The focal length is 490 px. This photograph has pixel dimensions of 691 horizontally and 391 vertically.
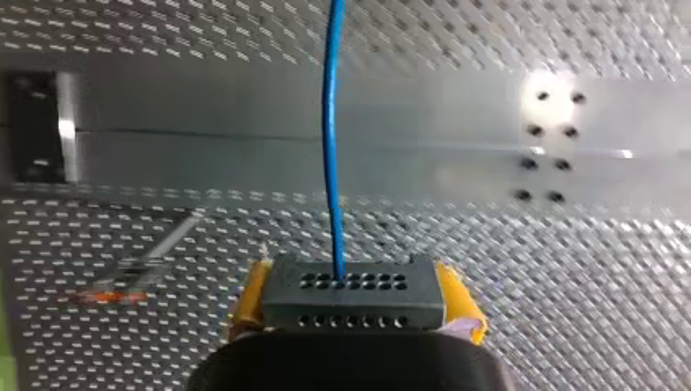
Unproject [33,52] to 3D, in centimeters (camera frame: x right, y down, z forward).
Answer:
(-27.0, -13.4, 42.3)

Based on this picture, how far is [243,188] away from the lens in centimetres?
45.4

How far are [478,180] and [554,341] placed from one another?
189 mm

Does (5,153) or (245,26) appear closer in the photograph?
(245,26)

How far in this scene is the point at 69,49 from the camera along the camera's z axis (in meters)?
0.422

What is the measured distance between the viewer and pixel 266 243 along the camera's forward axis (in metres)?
0.469

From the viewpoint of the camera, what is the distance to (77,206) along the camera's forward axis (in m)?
0.462

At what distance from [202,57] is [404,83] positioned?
0.574 feet

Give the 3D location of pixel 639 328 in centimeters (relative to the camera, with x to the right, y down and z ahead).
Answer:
(29.0, 11.8, 48.9)

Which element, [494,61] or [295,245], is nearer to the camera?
[494,61]

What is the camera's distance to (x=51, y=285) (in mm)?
485

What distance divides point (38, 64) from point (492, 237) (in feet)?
1.424

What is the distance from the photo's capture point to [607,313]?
48.6 centimetres

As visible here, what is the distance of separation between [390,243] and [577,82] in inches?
8.47

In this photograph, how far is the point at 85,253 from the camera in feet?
1.559

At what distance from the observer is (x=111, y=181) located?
1.491 ft

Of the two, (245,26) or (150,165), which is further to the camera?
(150,165)
